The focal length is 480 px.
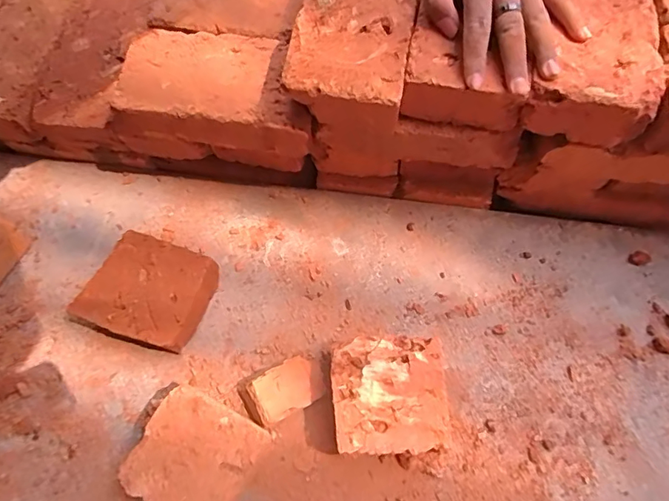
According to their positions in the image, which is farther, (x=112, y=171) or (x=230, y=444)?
(x=112, y=171)

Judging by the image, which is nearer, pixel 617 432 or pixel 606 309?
pixel 617 432

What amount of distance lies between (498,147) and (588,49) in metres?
0.104

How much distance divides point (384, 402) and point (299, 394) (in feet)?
0.291

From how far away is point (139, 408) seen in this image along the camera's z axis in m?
0.490

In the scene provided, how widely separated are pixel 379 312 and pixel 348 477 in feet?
0.539

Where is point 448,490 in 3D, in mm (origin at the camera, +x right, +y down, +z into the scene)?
(106, 223, 441)

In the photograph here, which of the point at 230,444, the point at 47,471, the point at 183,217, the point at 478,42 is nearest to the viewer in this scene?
the point at 478,42

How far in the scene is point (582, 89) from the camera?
1.243 ft

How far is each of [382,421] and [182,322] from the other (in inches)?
8.51

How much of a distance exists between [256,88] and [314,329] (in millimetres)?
253

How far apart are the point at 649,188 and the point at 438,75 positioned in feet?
0.805

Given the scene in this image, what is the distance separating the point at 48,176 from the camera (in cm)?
60.3

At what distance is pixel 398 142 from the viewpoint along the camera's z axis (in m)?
0.463

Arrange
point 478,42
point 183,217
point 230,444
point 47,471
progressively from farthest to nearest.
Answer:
1. point 183,217
2. point 47,471
3. point 230,444
4. point 478,42

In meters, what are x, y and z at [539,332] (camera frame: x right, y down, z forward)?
(0.212, 0.085, 0.493)

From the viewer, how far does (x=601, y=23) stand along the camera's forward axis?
40.5 cm

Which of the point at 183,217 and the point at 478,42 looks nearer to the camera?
the point at 478,42

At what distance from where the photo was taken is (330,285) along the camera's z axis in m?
0.525

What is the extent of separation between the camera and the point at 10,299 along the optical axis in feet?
1.789

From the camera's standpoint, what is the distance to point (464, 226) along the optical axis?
541mm

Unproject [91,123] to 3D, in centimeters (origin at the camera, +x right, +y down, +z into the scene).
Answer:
(-26.5, -13.9, 52.0)

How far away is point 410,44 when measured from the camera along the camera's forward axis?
41.5 cm
